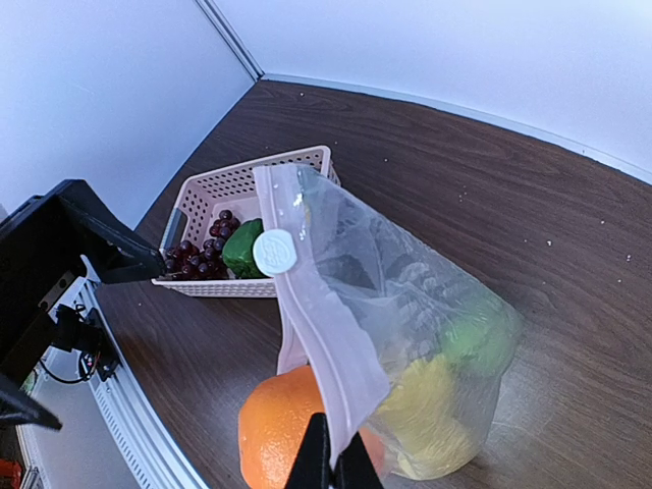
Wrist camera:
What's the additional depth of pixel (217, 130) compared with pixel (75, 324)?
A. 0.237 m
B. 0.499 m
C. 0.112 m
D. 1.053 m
A.
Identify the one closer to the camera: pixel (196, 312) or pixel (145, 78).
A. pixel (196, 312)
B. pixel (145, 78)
A.
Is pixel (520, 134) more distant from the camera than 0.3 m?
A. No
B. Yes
B.
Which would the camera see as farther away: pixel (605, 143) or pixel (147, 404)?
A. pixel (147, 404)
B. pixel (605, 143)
A.
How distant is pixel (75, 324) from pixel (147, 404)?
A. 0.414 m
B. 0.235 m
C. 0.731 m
B.
